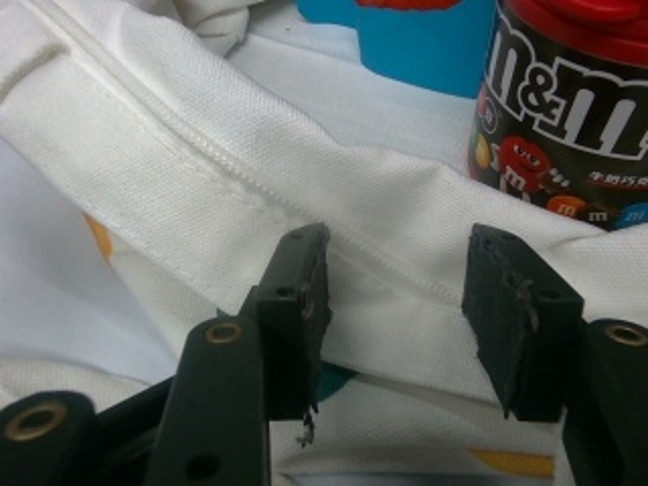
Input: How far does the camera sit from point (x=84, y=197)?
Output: ~11.2 cm
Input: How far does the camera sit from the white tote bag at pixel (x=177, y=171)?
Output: ~10.9 cm
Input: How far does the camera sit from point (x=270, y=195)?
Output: ~10.7 cm
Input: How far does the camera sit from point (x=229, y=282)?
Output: ~10.2 cm
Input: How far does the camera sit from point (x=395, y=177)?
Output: ~10.2 cm
